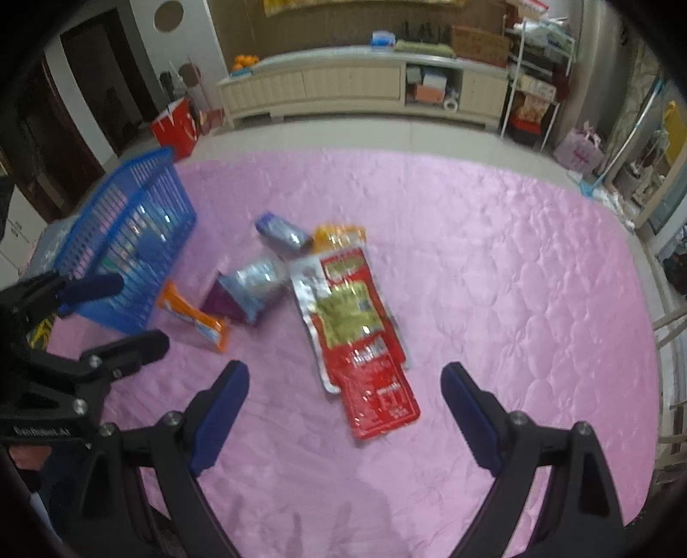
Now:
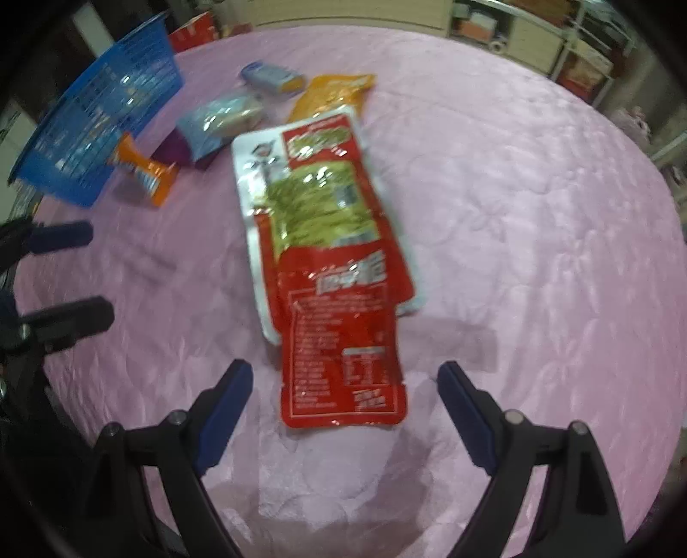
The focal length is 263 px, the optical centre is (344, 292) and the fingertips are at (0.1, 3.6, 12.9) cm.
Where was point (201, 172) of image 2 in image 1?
[253, 326]
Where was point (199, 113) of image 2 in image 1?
[238, 275]
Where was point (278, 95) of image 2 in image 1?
[295, 255]
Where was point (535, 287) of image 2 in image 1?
[487, 375]
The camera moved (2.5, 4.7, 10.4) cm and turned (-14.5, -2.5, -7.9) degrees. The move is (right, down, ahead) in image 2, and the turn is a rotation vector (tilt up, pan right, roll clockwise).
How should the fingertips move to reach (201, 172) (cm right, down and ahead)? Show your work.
Same point in image 1: (253, 326)
Lens distortion: too large to triangulate
Depth by eye ≈ 16.7 cm
Right of the camera ≈ -11.1 cm
Down from the camera ≈ -9.3 cm
From the fingertips = (right, down, depth) - fingertips = (-11.1, -9.3, 16.7) - (0.1, 3.6, 12.9) = (-11.2, -12.9, 3.8) cm
Would the fingertips close on that exact spot? no
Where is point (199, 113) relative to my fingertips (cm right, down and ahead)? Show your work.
Same point in image 1: (238, 275)
Lens distortion: too large to triangulate
Depth by eye ≈ 15.1 cm
Right of the camera ≈ -11.8 cm
Down from the camera ≈ -14.4 cm
From the fingertips = (right, down, depth) - fingertips = (-11.8, -14.4, 15.1) - (0.1, 3.6, 12.9) = (-11.9, -18.0, 2.2) cm
Would the fingertips close on that exact spot? no
